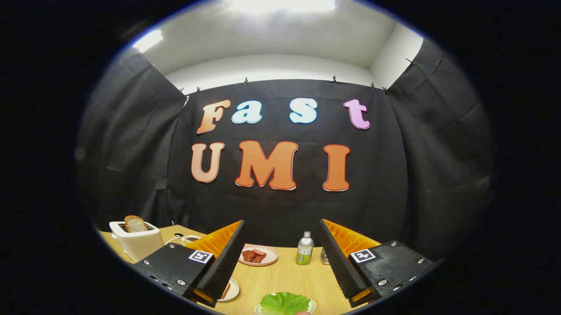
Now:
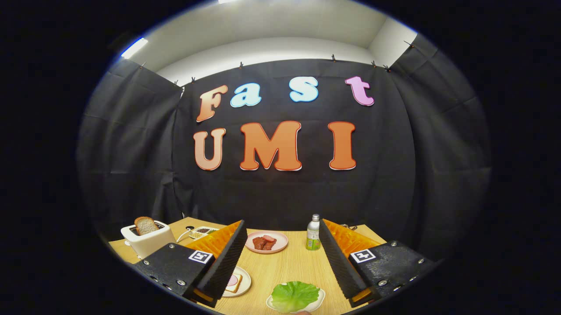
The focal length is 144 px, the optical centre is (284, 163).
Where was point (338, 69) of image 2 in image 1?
[337, 91]
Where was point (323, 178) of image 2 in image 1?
[316, 199]
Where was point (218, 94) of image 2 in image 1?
[221, 108]
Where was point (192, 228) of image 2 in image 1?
[181, 235]
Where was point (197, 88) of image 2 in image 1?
[201, 99]
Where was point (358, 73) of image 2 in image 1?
[357, 95]
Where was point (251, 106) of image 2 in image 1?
[252, 124]
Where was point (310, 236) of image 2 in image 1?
[301, 251]
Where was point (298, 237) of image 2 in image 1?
[288, 253]
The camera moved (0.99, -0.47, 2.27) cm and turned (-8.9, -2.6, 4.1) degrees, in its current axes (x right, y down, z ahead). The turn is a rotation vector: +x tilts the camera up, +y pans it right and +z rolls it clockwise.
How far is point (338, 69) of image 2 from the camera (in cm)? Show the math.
Same point in image 1: (337, 91)
Lens distortion: too large to triangulate
Depth ≈ 83.2 cm
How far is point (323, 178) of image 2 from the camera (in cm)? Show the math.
Same point in image 1: (316, 199)
Lens distortion: too large to triangulate
Depth ≈ 79.1 cm
